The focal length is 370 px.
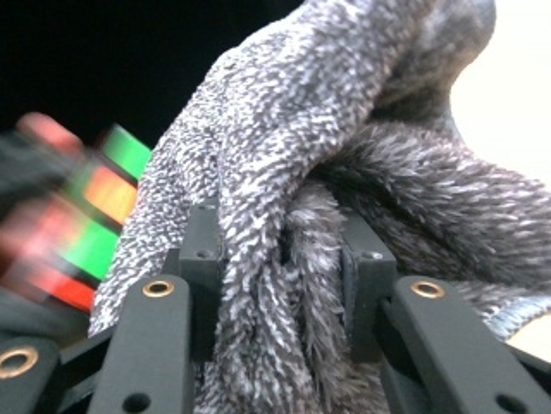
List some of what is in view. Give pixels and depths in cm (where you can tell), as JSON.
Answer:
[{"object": "cube", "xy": [100, 214]}, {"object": "cloth", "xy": [324, 173], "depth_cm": 10.1}]

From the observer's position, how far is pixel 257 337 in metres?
0.076

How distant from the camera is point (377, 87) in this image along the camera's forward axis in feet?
0.289

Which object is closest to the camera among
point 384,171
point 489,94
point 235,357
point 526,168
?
point 235,357

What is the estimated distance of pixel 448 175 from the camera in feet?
0.312

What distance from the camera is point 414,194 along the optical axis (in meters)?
0.096

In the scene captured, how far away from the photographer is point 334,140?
85mm

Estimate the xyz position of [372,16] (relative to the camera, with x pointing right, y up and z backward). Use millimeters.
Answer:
(21, 42, -86)

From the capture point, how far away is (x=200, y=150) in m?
0.108

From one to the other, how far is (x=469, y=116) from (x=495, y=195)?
1.071 feet

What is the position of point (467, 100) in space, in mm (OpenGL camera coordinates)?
(196, 109, -403)

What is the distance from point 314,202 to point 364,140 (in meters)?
0.022

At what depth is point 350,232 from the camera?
0.085 meters

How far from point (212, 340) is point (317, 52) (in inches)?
2.62

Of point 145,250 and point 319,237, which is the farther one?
point 145,250

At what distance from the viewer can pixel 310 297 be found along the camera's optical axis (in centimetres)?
8.0

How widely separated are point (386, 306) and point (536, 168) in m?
0.282

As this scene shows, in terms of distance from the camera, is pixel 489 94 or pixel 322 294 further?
pixel 489 94
